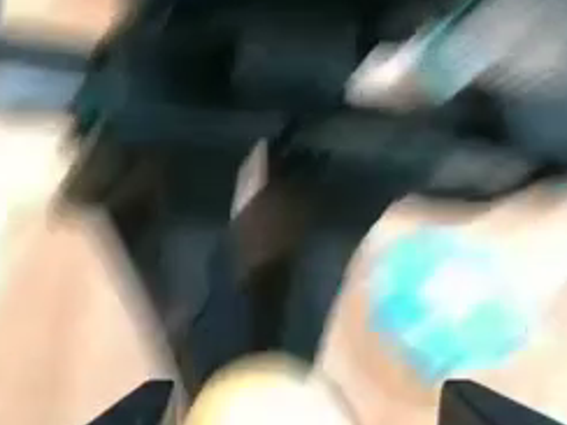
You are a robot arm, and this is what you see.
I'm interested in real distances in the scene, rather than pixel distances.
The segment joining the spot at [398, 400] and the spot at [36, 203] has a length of 197 millimetres.
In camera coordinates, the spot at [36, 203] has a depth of 349 millimetres.
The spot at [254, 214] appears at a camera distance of 189 millimetres.
